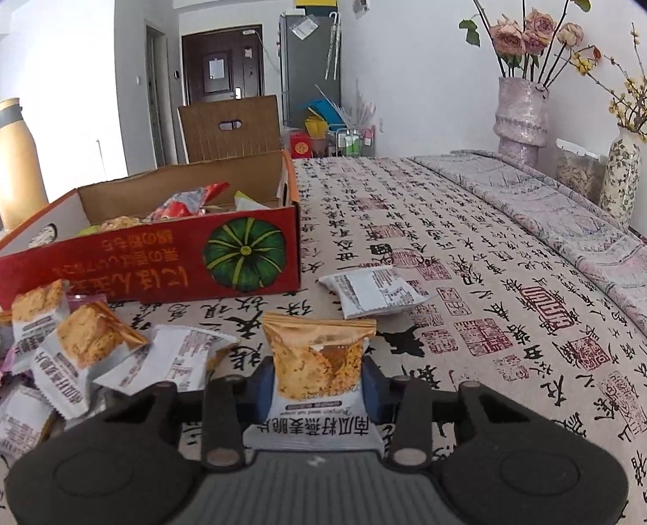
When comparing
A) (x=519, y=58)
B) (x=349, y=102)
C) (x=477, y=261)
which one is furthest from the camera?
(x=349, y=102)

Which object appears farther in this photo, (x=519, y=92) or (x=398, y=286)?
(x=519, y=92)

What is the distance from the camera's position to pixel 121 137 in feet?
7.26

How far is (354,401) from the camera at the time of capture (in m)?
0.11

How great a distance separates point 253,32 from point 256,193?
15.523 ft

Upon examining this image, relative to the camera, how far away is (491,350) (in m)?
0.18

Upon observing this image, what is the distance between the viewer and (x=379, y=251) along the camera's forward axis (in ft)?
1.00

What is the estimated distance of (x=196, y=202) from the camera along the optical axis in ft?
1.03

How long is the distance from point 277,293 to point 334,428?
15.1 cm

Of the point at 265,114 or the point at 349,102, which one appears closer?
the point at 265,114

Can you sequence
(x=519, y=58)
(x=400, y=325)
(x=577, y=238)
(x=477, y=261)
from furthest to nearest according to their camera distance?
(x=519, y=58) → (x=577, y=238) → (x=477, y=261) → (x=400, y=325)

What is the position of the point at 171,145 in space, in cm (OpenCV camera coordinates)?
(-194.1, -155.9, 360.1)

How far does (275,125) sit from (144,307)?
113.5cm

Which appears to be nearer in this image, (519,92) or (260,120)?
(519,92)

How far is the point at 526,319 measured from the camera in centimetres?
20.8

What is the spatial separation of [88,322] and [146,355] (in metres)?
0.04

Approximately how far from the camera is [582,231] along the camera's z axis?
34.7 cm

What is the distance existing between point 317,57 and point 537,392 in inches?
126.03

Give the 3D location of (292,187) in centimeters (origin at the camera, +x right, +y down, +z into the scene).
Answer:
(-2.4, -5.8, 24.3)

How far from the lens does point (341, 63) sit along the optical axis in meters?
2.62

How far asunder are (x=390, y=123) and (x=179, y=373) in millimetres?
1855

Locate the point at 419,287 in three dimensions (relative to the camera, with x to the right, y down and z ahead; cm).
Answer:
(7.8, 2.0, 24.9)

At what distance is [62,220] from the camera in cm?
33.0
